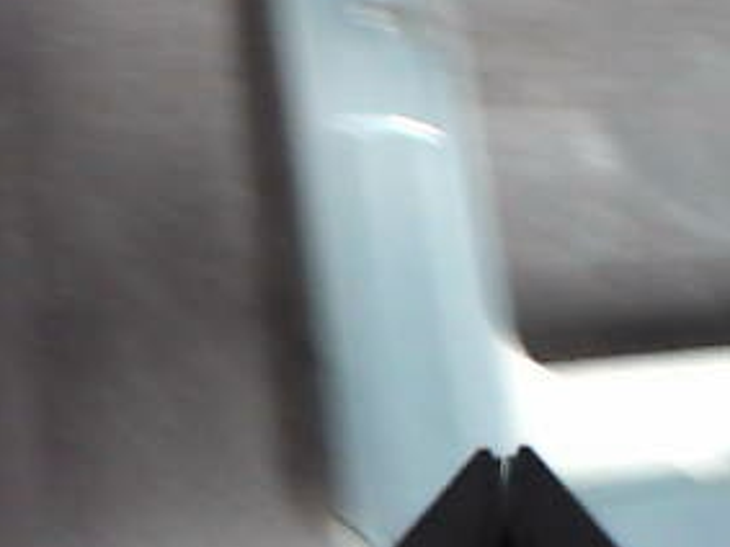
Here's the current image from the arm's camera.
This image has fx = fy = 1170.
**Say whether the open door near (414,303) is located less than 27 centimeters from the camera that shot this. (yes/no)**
Yes.

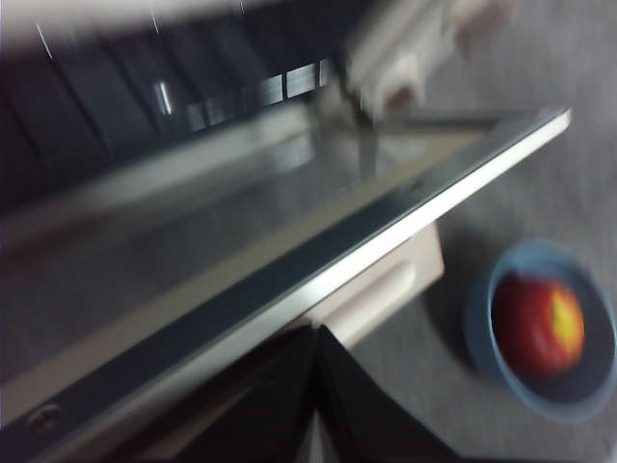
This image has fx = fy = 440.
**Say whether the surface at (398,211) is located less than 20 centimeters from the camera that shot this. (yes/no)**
Yes.

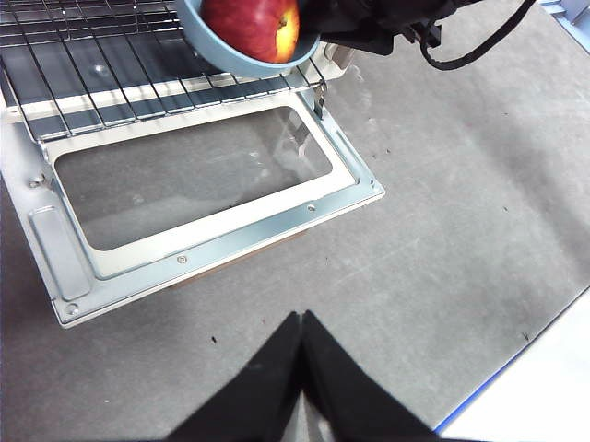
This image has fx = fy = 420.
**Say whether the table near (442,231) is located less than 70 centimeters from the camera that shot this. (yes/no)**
Yes.

